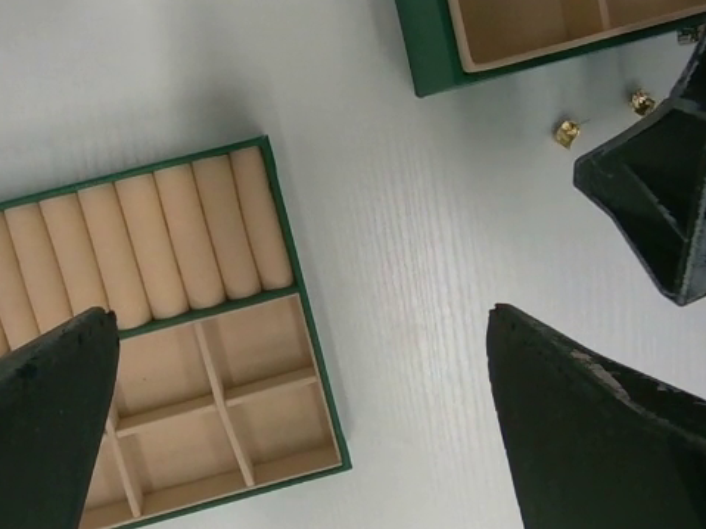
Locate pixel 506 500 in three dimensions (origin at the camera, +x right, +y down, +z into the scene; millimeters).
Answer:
(77, 120, 334)

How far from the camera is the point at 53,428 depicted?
0.355ft

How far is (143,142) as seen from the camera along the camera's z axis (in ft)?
0.91

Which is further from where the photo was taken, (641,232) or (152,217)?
(152,217)

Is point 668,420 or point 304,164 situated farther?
point 304,164

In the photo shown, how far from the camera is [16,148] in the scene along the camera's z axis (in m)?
0.27

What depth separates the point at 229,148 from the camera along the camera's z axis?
0.26 m

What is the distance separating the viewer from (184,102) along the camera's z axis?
0.905 ft

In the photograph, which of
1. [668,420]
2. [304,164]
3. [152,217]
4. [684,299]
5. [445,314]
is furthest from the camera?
[445,314]

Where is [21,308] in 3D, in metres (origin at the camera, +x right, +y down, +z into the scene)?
(-0.141, 0.019, 0.261)

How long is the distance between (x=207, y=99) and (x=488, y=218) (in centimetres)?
14.2

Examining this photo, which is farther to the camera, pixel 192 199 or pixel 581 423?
pixel 192 199

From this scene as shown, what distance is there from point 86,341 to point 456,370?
0.730ft

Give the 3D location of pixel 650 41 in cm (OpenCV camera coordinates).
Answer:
(13.9, -10.5, 30.4)

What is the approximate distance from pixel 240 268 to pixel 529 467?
0.17 m

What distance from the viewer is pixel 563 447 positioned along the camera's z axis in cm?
10.8

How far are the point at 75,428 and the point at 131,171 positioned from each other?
0.16 metres

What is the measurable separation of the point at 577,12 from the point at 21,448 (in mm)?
274

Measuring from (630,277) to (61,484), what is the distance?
0.934 ft

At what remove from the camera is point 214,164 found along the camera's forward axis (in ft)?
0.87

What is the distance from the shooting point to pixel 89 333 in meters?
0.13

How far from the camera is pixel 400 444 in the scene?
1.048 ft

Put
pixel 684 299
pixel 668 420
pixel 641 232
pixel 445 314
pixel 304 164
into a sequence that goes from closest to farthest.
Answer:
1. pixel 668 420
2. pixel 684 299
3. pixel 641 232
4. pixel 304 164
5. pixel 445 314
